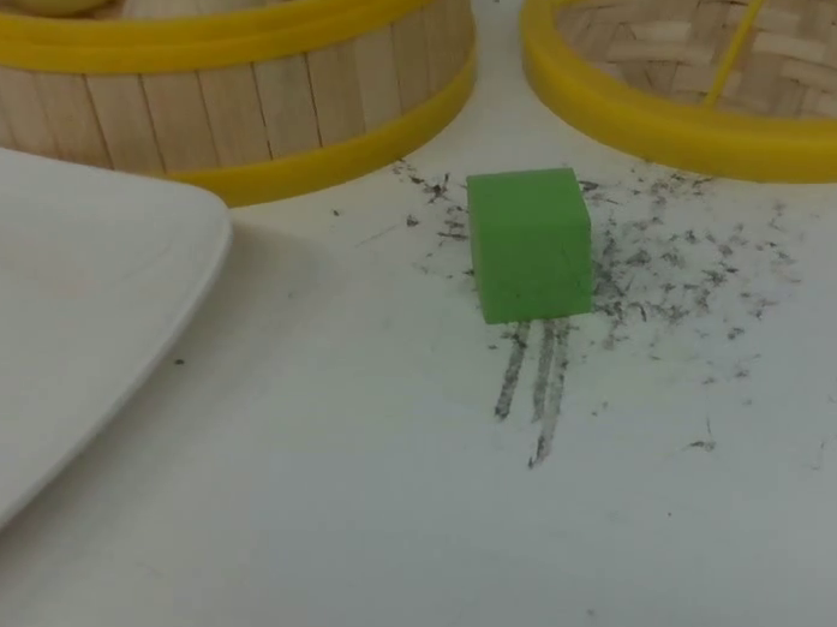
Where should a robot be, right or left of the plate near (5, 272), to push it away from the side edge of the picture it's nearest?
left

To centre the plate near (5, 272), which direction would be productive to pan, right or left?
left

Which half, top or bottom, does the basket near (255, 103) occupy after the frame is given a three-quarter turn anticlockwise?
top

